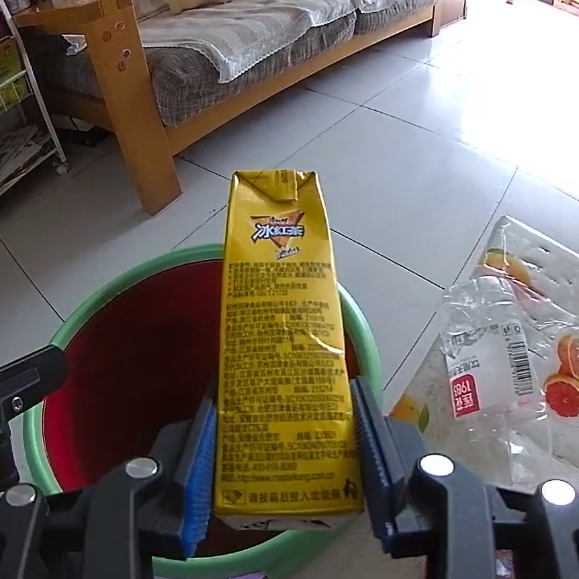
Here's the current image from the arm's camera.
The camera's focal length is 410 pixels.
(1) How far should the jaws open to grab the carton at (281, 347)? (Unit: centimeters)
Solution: 3.5
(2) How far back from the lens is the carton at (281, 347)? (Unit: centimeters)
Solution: 11.3
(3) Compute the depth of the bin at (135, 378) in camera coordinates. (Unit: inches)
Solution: 14.3
